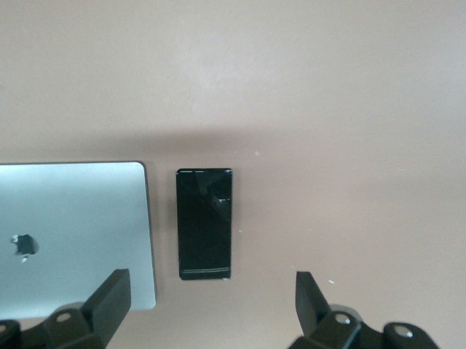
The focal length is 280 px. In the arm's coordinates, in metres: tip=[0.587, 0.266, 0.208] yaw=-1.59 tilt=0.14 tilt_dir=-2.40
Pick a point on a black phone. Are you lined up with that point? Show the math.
Black phone: at (202, 188)
Going straight down, the gripper lands at: (209, 188)
Gap right in the picture ~ -0.009 m
Gap up in the picture ~ -0.001 m
Picture right, in the arm's axes = (cos(yaw), sin(yaw)) = (cos(-1.59), sin(-1.59)) = (-0.019, -1.000)
Picture up, in the arm's axes = (-sin(yaw), cos(yaw)) = (1.000, -0.019)
Move = gap right * picture right + gap up * picture up = -0.009 * (-0.019, -1.000) + (-0.001) * (1.000, -0.019) = (-0.001, 0.009) m
Goal = tip + move = (0.587, 0.266) + (-0.001, 0.009) = (0.586, 0.275) m
Length of the move = sqrt((-0.001)**2 + 0.009**2) = 0.009 m
Lined up (within 0.02 m)? 0.009 < 0.02, so yes
